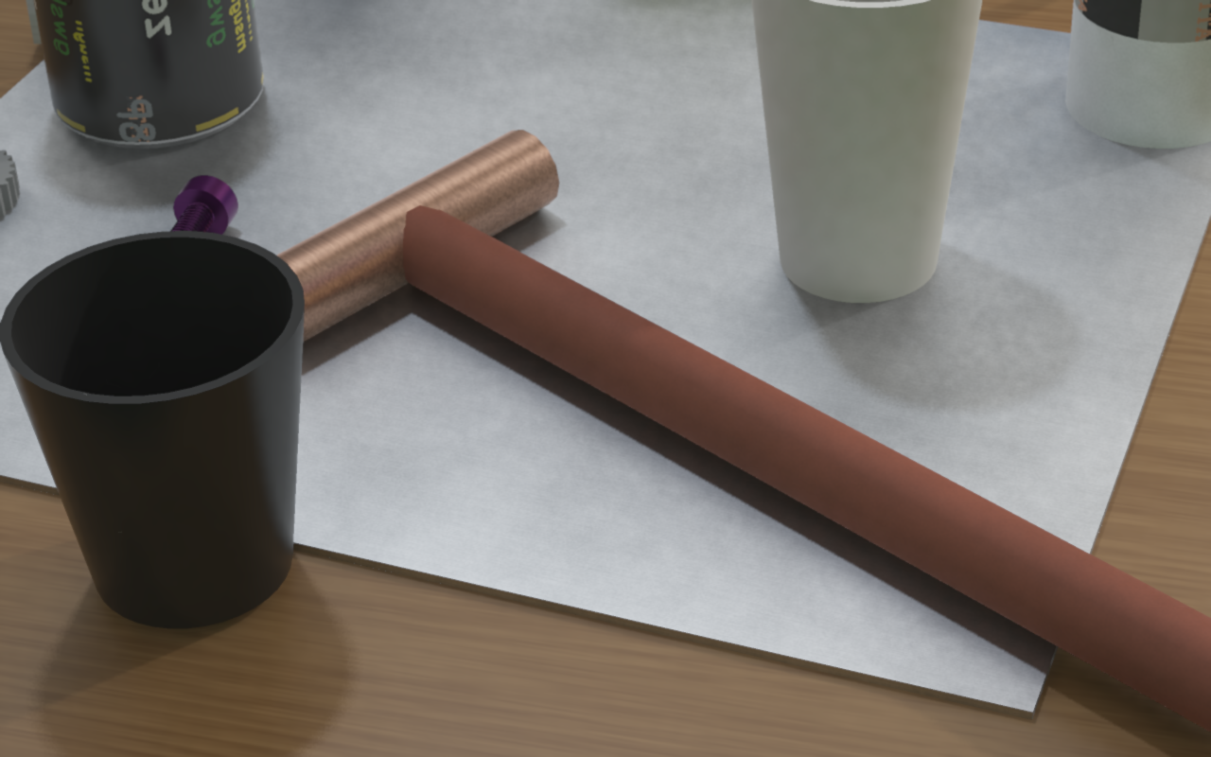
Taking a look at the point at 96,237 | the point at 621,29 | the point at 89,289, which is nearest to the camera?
the point at 89,289

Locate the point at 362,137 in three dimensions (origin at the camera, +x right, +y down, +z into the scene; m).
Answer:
(-0.083, -0.083, 0.888)

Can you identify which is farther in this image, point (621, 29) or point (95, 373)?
point (621, 29)

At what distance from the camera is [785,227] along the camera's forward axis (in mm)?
797

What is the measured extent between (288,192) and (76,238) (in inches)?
2.81

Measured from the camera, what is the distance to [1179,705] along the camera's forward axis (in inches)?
24.96

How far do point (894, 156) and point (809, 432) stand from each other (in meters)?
0.103

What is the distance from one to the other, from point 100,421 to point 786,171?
0.242 meters

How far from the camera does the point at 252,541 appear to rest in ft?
2.212

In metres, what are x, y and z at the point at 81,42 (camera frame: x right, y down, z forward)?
(-0.175, -0.112, 0.862)

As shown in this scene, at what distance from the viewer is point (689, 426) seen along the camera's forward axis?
72.8 centimetres

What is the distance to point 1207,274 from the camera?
809 mm

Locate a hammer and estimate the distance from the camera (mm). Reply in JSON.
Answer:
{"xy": [744, 417], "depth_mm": 715}

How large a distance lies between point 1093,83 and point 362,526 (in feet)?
1.010

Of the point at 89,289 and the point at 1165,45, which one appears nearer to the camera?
the point at 89,289

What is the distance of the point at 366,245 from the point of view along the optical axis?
0.789m

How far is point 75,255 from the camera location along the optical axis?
2.235 feet

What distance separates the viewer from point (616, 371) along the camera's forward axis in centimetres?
74.3
